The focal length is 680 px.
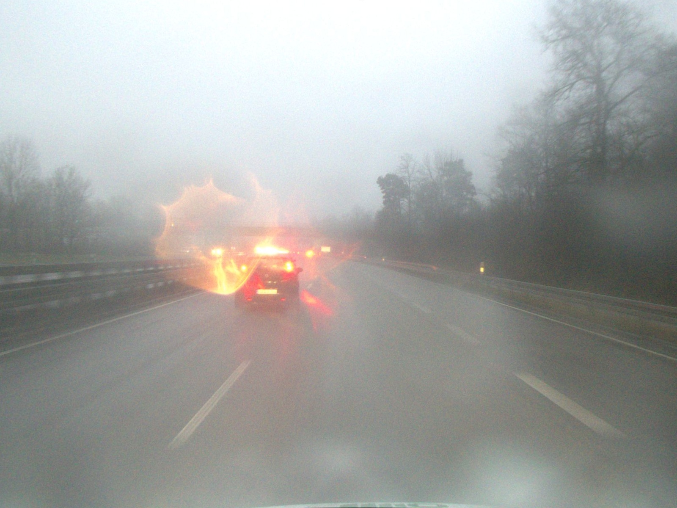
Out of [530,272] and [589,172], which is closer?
[589,172]

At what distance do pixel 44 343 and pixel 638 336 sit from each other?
449 inches

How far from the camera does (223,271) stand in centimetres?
1616

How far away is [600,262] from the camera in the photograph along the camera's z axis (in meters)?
33.8

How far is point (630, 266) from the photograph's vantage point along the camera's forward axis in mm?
28607

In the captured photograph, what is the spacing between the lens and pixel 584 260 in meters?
35.6

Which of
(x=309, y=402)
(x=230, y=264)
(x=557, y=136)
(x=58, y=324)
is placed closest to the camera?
(x=309, y=402)

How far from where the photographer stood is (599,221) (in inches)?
1371

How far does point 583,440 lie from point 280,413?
2812 mm

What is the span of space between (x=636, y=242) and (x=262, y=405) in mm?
29644

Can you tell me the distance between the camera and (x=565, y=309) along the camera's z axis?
64.0ft

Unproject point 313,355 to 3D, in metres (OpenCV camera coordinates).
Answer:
(-0.36, 1.40, 9.93)

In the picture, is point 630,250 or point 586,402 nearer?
point 586,402

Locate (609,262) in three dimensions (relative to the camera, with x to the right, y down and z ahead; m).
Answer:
(13.53, 0.41, 33.67)

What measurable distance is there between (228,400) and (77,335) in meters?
6.54

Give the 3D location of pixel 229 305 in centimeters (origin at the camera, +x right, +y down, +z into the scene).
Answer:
(-255, 114, 1615)

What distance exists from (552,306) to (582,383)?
1303 centimetres

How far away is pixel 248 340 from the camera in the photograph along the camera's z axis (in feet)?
53.3

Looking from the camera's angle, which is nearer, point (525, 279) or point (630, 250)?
point (630, 250)

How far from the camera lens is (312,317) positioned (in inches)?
644

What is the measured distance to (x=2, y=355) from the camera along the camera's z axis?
1004 cm

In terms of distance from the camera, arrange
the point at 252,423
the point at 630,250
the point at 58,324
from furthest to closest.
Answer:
the point at 630,250
the point at 58,324
the point at 252,423

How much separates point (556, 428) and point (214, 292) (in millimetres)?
10956
